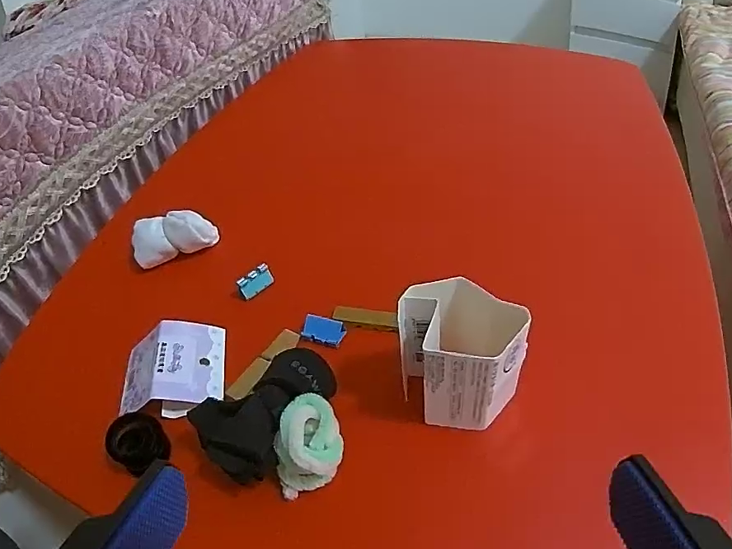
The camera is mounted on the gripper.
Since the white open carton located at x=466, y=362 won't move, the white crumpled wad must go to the right in the image to meet it.
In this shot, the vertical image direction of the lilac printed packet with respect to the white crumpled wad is down.
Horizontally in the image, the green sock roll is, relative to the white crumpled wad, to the right.
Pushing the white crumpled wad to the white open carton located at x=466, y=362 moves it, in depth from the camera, closer
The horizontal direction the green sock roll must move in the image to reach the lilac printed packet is left.
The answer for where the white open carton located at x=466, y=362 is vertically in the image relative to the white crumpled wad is down.
